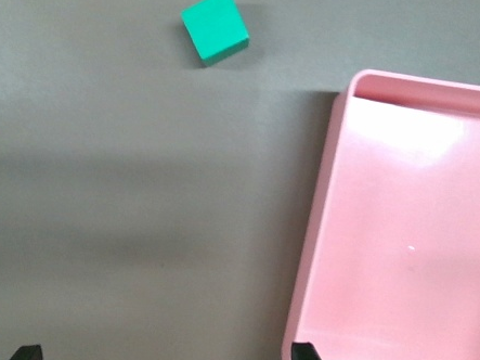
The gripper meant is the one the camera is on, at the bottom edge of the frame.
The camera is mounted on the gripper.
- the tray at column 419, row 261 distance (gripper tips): 38cm
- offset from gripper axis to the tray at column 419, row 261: right by 25cm; down by 4cm
